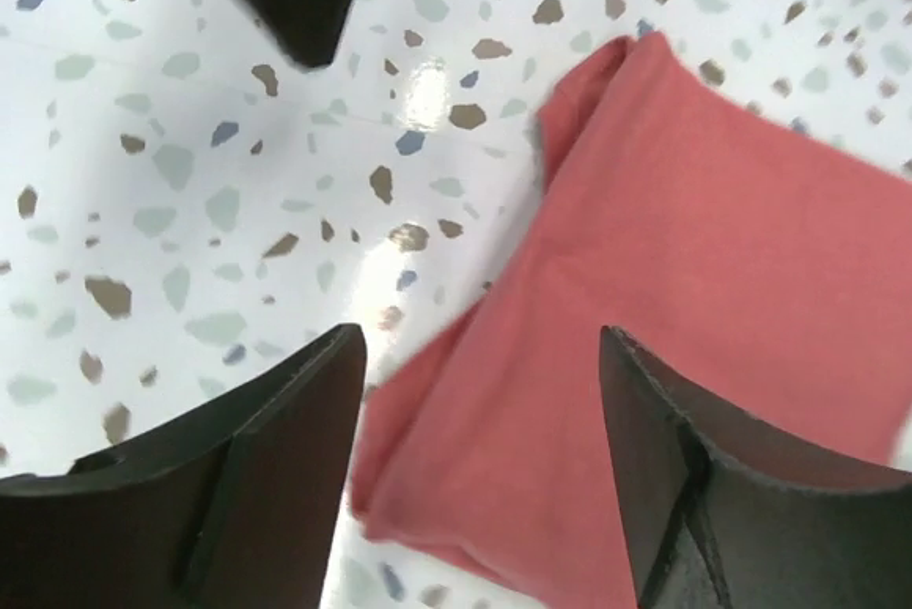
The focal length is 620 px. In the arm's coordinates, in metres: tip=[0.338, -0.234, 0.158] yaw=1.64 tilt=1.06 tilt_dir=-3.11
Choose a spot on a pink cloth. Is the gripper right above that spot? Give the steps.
Pink cloth: pixel (780, 269)
Spot straight below the gripper: (467, 352)
Offset right in the picture ≈ 0.150 m
Offset up in the picture ≈ 0.041 m
Picture right, in the arm's axes = (cos(yaw), sin(yaw)) = (cos(1.64), sin(1.64)) = (-0.069, 0.998)
Picture up, in the arm's axes = (-sin(yaw), cos(yaw)) = (-0.998, -0.069)
Move = offset right × picture right + offset up × picture up = 0.150 × (-0.069, 0.998) + 0.041 × (-0.998, -0.069) = (-0.051, 0.147) m
Goal = tip + move = (0.338, -0.234) + (-0.051, 0.147) = (0.287, -0.087) m
Length of the move = √((-0.051)² + 0.147²) = 0.156 m
Lined up (within 0.02 m)? 0.156 ≥ 0.02, so no
